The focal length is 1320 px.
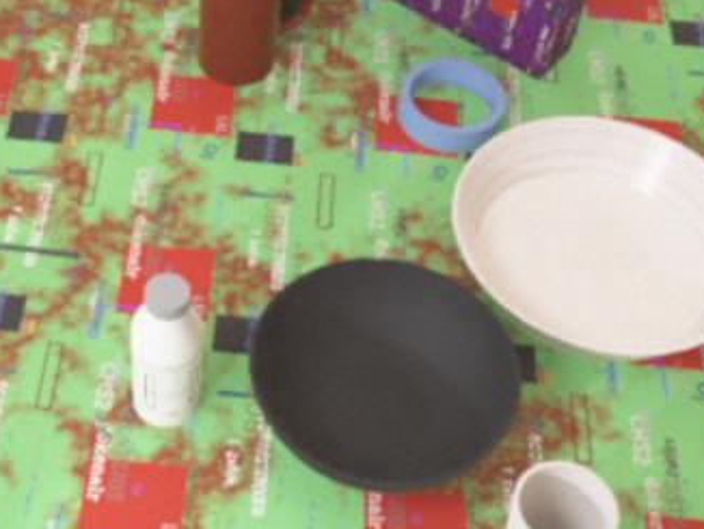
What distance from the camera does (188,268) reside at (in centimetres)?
103.7

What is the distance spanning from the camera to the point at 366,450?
951 mm

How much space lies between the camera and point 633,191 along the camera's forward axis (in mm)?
1137

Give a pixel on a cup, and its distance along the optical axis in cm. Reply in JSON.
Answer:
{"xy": [560, 521], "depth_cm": 89.5}

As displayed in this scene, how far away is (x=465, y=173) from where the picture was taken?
107.1 centimetres

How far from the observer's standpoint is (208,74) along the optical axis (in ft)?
3.830

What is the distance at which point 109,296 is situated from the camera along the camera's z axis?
1.011 meters
